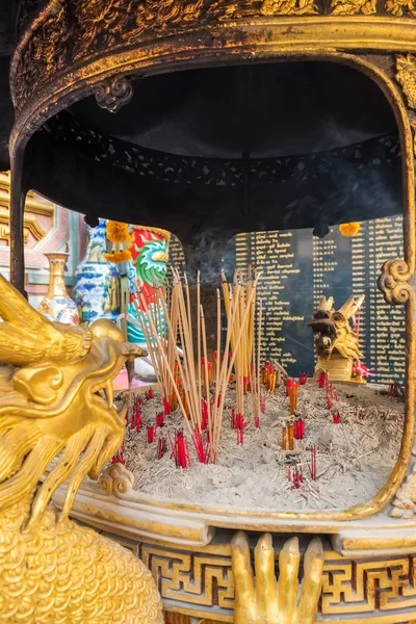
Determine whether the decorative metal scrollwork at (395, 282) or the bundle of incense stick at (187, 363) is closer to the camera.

decorative metal scrollwork

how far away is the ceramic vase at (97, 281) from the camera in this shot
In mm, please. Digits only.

2680

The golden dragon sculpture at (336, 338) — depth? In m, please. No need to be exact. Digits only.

1.56

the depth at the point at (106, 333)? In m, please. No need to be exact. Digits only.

0.66

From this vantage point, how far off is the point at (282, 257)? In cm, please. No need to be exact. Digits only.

228

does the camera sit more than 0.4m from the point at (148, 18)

Yes

